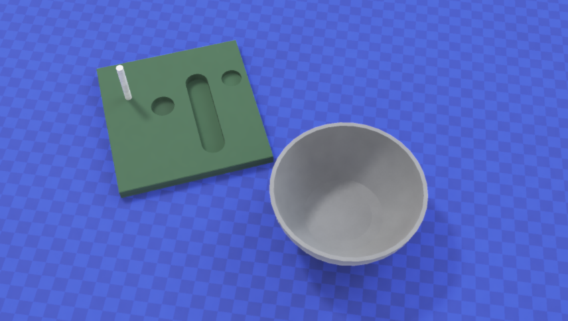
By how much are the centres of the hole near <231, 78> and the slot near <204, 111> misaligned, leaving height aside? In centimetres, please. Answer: 4.2
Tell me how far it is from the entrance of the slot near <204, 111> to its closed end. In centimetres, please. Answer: 0.8
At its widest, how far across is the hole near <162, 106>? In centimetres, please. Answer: 2.0
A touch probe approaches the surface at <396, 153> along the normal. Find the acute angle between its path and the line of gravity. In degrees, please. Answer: 78
